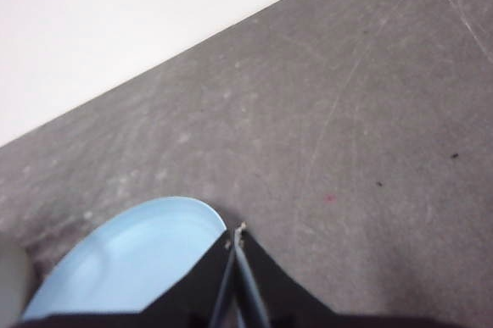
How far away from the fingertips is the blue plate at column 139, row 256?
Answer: 236mm
